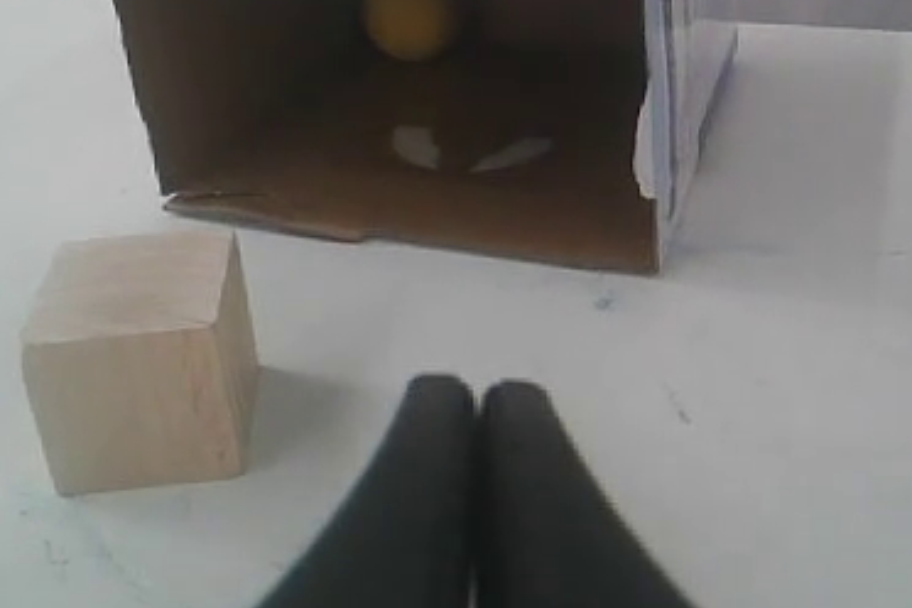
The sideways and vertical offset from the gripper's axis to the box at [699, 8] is 0.097 metres to the right and 0.049 metres down.
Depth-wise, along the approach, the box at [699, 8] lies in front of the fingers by 0.385 metres.
